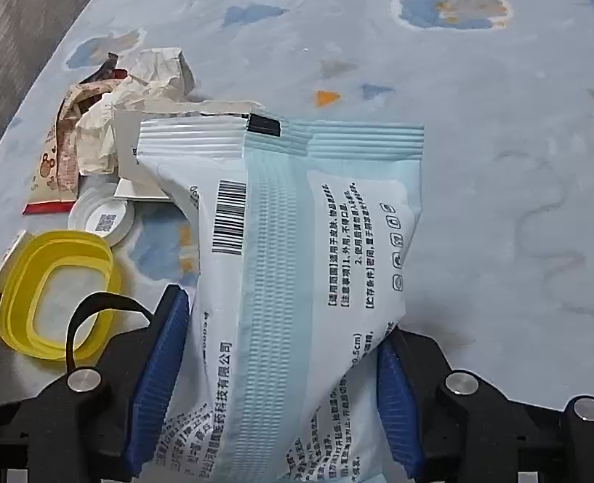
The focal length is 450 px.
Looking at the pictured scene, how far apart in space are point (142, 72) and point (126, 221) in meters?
0.096

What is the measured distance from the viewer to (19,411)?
0.071m

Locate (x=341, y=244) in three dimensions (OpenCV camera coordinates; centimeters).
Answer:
(0.9, 0.1, 9.6)

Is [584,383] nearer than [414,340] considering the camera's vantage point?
No

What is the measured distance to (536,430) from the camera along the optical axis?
0.072 meters

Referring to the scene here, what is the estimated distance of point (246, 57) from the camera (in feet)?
0.950

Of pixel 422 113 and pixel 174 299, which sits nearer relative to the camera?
pixel 174 299

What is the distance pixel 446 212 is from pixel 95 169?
18.5cm

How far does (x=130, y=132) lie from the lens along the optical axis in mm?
209

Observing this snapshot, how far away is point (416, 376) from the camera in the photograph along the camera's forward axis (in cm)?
8.7

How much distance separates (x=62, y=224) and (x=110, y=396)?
20.9 centimetres

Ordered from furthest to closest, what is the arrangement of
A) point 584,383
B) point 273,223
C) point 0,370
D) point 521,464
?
point 0,370 → point 584,383 → point 273,223 → point 521,464

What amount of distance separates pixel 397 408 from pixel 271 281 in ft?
0.123

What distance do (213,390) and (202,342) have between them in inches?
0.40

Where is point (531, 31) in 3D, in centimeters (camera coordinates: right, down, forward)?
(16.1, -13.5, 24.7)

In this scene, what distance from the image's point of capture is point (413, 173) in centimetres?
11.2

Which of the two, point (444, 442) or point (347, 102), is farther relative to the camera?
point (347, 102)

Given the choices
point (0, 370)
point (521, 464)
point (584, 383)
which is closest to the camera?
point (521, 464)

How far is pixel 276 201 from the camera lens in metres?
0.095

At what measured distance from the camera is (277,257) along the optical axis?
3.55 inches

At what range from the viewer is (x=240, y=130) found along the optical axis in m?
0.103

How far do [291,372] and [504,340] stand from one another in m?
0.116

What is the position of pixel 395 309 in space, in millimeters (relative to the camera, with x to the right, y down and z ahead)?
(22, 15, 97)
